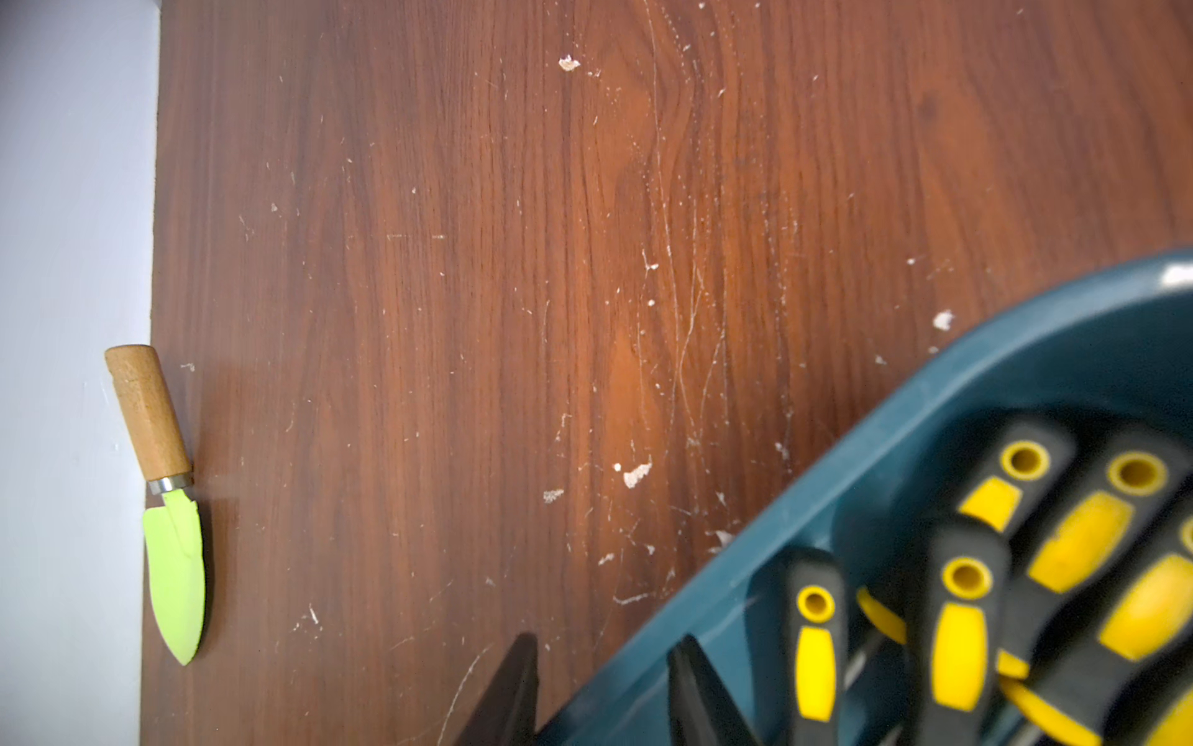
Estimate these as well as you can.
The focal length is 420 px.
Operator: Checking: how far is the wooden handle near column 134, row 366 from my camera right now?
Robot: Its depth is about 25.6 cm.
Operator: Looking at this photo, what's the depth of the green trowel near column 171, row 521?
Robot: It's 26.0 cm away.
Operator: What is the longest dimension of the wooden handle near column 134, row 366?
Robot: I'd put the wooden handle near column 134, row 366 at 8.0 cm.
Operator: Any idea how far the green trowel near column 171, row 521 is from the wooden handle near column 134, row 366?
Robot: Roughly 9.2 cm.
